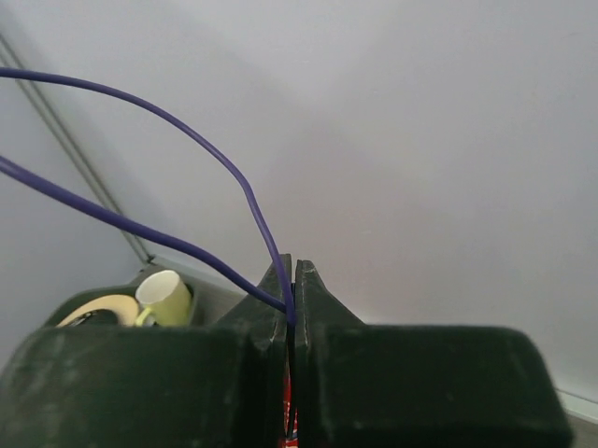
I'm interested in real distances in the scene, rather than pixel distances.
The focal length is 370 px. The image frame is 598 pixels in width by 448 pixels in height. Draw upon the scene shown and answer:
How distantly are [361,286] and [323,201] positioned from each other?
0.537ft

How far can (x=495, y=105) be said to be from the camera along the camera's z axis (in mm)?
312

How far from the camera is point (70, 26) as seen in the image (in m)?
0.556

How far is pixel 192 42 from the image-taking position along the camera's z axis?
0.450 metres

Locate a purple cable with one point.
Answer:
(242, 179)

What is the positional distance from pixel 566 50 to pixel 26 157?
88.4cm

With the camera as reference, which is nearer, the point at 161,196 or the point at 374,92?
the point at 374,92

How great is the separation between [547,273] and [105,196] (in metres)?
0.878

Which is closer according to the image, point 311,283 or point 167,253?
point 311,283

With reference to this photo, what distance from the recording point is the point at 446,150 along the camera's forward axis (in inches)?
14.23

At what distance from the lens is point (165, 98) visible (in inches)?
21.39

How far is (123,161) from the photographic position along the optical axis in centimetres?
73.9

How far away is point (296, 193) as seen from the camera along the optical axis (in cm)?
52.2

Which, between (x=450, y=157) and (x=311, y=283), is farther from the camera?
(x=450, y=157)

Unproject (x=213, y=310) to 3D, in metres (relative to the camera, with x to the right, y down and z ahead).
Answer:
(-0.180, 0.180, 0.757)

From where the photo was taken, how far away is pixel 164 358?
3.2 cm

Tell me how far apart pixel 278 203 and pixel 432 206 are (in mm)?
232

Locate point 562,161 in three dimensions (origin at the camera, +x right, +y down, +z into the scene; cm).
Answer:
(22.5, -5.3, 31.1)
